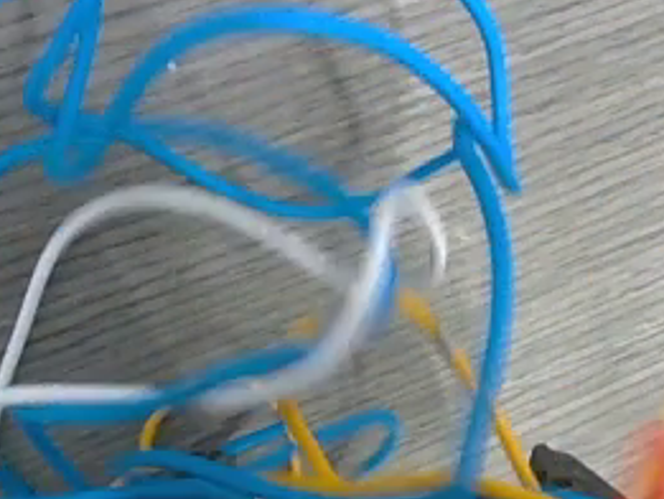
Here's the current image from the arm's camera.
range to the surface at (387,395): 15.7 cm
true distance the surface at (522,291) to the surface at (387,395): 2.8 cm
viewer distance to the surface at (441,276): 15.5 cm
dist the surface at (548,39) to the surface at (441,276): 3.8 cm
distance between the surface at (263,115) and the surface at (82,398): 4.7 cm
